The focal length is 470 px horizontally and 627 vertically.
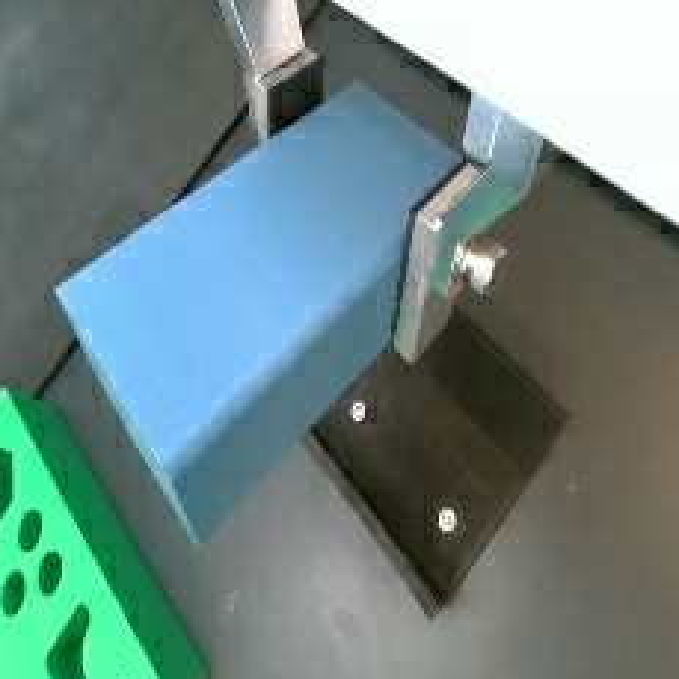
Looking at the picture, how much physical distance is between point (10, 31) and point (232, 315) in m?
0.369

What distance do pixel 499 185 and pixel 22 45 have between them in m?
0.395

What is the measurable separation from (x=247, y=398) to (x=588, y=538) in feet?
0.789

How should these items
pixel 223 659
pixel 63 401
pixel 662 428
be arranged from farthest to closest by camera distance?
pixel 63 401
pixel 223 659
pixel 662 428

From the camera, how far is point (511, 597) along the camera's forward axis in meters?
0.266

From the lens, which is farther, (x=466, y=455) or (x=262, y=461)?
(x=466, y=455)

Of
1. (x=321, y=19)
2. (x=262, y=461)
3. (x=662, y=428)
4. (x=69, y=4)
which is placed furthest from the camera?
(x=321, y=19)

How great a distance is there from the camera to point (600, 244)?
0.305 meters

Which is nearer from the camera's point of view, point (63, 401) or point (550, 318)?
point (550, 318)

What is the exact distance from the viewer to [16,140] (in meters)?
0.361

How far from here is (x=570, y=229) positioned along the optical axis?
313 mm

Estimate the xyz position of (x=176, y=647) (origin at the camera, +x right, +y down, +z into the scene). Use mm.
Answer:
(-106, 151, 292)

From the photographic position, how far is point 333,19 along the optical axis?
1.381 ft

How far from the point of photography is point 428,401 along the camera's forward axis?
302 mm

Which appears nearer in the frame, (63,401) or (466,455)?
(466,455)

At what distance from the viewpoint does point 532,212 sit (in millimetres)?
324

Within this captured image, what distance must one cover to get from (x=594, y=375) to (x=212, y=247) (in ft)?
0.824

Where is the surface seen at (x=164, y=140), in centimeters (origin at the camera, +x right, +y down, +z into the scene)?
(-15.1, -12.9, 39.7)

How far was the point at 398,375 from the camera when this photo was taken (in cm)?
31.1

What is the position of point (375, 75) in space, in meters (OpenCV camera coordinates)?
(0.029, -0.165, 0.392)

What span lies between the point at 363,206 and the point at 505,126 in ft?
0.140

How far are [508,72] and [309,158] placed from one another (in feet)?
0.266

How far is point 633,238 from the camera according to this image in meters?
0.300
